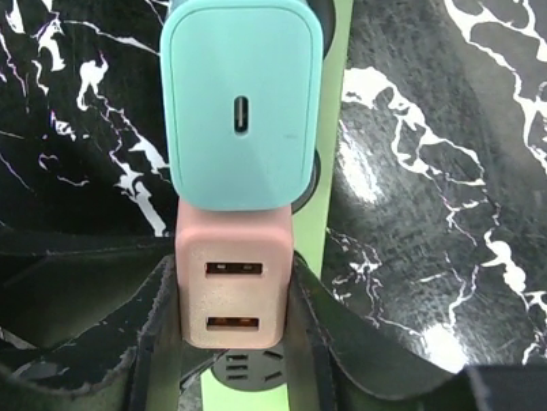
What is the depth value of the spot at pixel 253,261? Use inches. 4.7 in
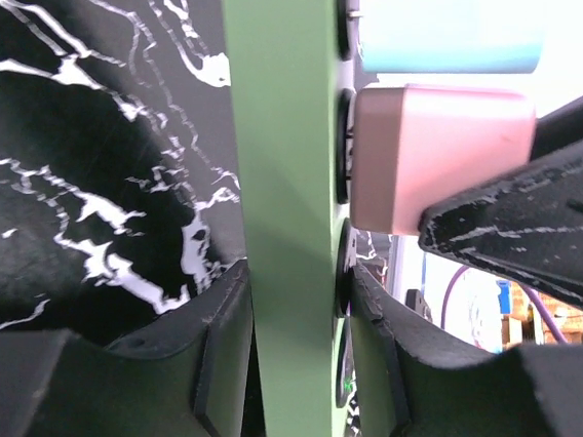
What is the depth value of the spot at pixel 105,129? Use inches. 5.1 in
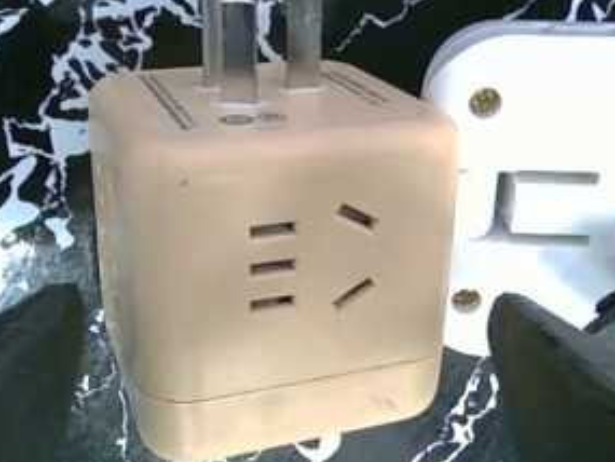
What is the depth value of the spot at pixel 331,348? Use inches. 5.5 in
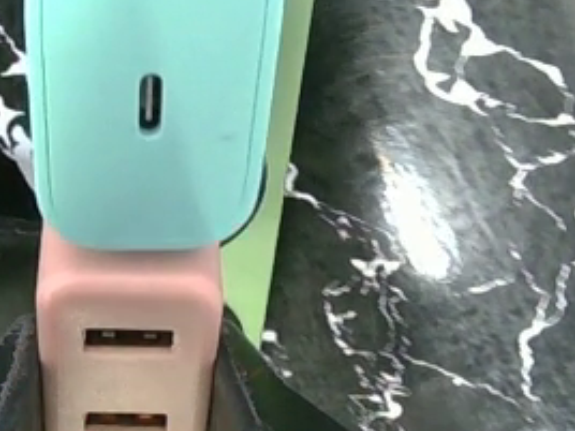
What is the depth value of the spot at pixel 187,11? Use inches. 3.8 in
